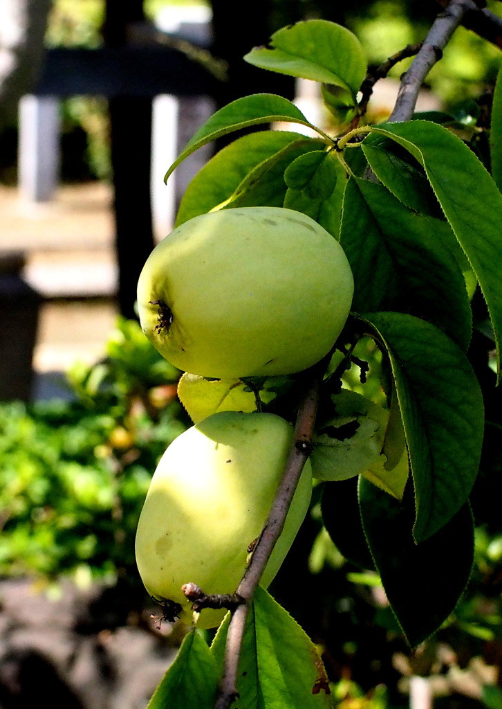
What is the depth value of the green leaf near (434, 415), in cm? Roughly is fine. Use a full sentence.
The green leaf near (434, 415) appears at a camera distance of 53cm.
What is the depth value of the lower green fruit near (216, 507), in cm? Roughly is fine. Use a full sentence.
The lower green fruit near (216, 507) appears at a camera distance of 49cm.
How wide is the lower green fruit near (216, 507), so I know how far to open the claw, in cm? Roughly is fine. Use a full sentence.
Side to side, the width of the lower green fruit near (216, 507) is about 6cm.
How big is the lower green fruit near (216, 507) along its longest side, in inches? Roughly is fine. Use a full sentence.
The longest measurement of the lower green fruit near (216, 507) is around 4in.
